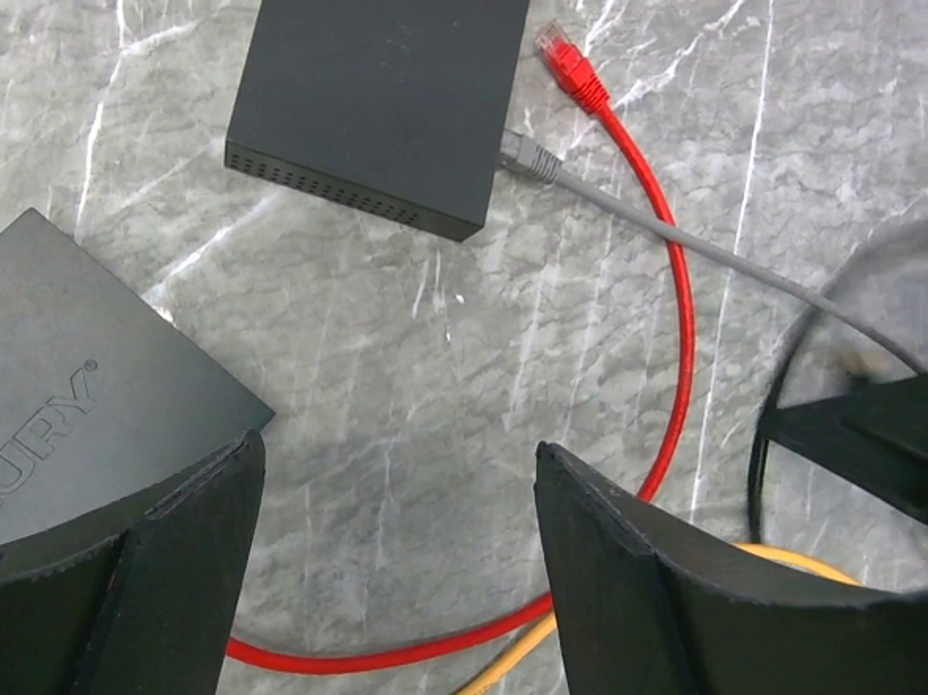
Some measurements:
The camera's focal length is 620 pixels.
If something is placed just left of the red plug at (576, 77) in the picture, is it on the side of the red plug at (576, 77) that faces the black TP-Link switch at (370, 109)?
Yes
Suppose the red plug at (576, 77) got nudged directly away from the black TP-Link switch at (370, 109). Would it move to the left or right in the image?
Right
